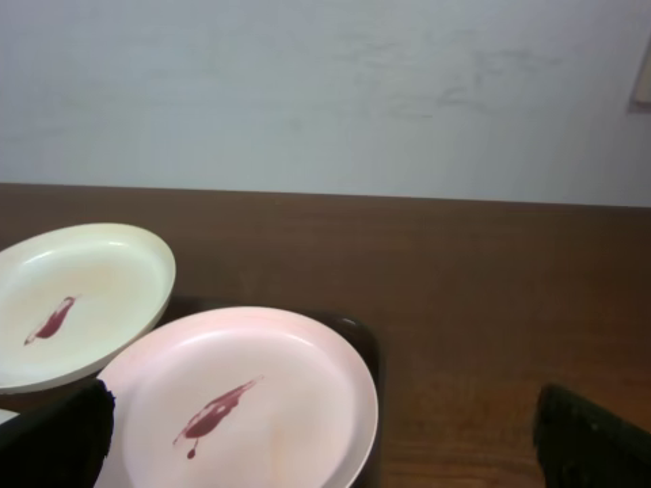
Question: which of the point at (x=471, y=311) and the point at (x=227, y=134) does the camera see from farther away
Answer: point at (x=227, y=134)

Question: Estimate how far from the lens the point at (x=284, y=133) is. Answer in m.
Answer: 0.593

Question: So how far away from us is the point at (x=225, y=453) in this picture? Answer in m.
Answer: 0.267

Question: Is the point at (x=144, y=194) at less than 1m from the camera? Answer yes or no.
Answer: yes

Question: What's the z-distance of the point at (x=18, y=121) from the camera? Answer in m.
Answer: 0.608

Question: what's the real distance the point at (x=144, y=194) to the point at (x=227, y=134)
Answer in m.
Answer: 0.149

Question: depth of the point at (x=52, y=145)
Answer in m.
Answer: 0.623

Question: Quick check: how far is the point at (x=284, y=133) from the point at (x=225, y=453)? Answer in m.
Answer: 0.428

